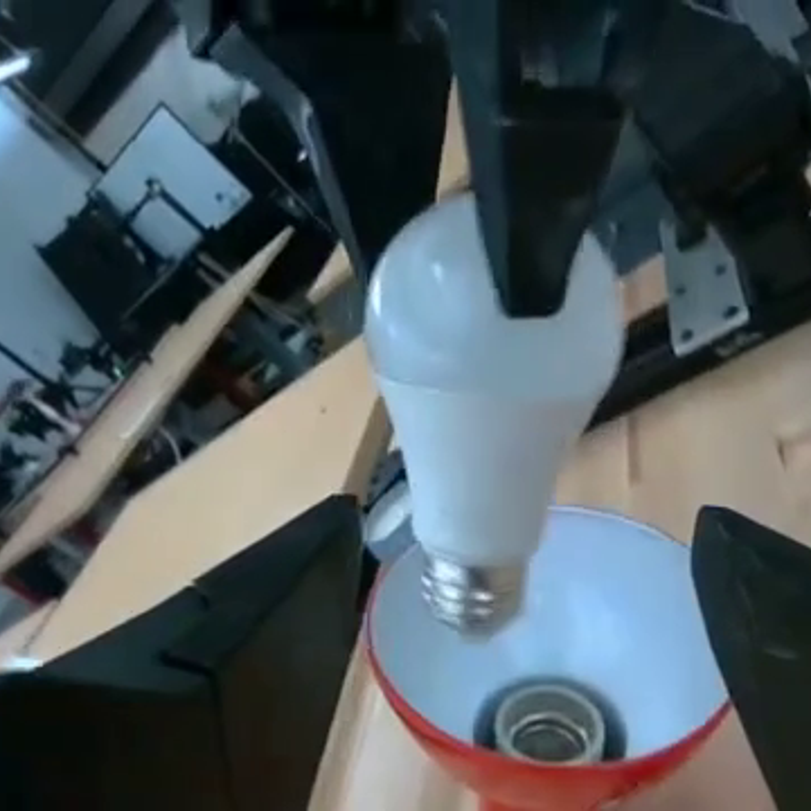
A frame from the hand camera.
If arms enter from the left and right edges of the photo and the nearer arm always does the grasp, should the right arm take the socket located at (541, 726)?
yes
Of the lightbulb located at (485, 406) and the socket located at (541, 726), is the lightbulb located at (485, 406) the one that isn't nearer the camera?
no
